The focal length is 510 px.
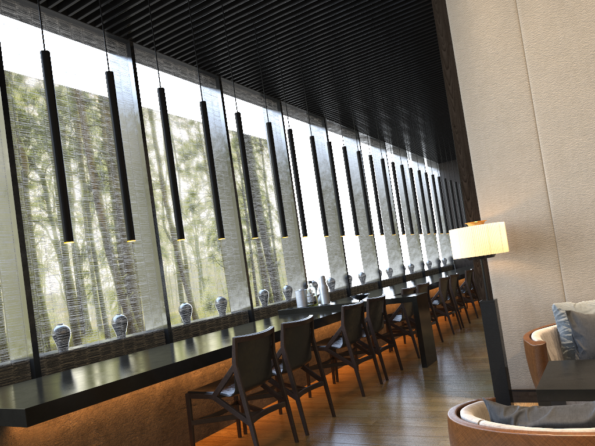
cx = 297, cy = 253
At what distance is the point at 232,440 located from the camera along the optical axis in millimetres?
3865

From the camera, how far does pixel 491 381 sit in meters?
4.47

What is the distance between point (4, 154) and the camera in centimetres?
429

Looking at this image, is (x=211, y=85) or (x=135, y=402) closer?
(x=135, y=402)

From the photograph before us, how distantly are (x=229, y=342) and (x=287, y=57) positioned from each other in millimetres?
4136

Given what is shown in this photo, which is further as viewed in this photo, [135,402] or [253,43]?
[253,43]

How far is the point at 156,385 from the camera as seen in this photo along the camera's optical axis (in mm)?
3697

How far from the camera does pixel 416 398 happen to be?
428 centimetres

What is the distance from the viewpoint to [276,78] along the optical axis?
7.26m

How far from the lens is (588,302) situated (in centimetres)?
331

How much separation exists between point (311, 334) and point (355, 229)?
10.5ft

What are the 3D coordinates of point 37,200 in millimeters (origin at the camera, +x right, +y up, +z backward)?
(-2266, 460, -4482)

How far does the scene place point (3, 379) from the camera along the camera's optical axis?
402 centimetres

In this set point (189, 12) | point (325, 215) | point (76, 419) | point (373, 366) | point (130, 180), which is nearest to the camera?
point (76, 419)

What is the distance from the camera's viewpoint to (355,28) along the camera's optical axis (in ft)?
19.9

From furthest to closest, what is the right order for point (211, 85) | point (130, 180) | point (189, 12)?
1. point (211, 85)
2. point (130, 180)
3. point (189, 12)

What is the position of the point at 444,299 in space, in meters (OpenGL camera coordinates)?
(2.10, -0.66, -7.38)

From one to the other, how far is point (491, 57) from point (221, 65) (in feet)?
12.5

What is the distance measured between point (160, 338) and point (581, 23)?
182 inches

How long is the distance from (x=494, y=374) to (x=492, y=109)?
192 centimetres

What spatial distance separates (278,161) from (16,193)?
433cm

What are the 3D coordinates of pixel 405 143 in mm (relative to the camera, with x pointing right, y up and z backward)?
(2616, 2665, -12485)

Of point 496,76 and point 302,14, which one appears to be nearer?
point 496,76
